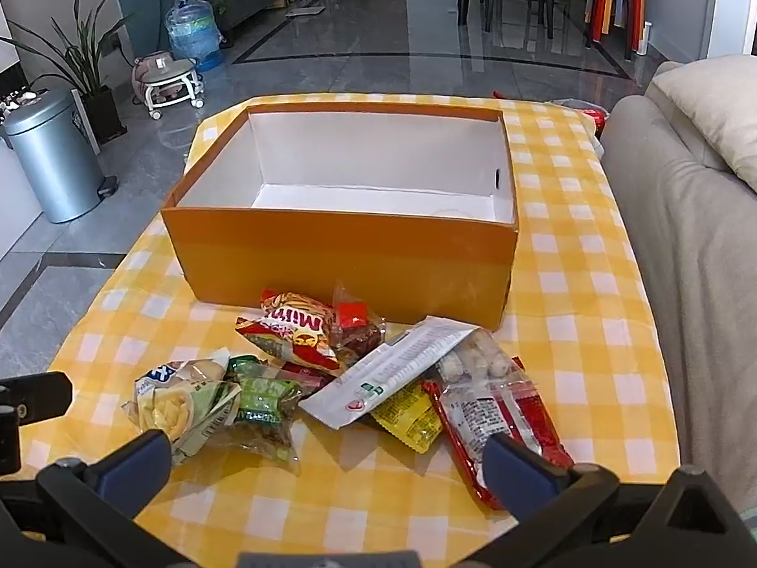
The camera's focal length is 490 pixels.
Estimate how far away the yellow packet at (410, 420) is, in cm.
35.8
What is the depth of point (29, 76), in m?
1.524
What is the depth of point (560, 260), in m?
0.463
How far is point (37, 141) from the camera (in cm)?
120.1
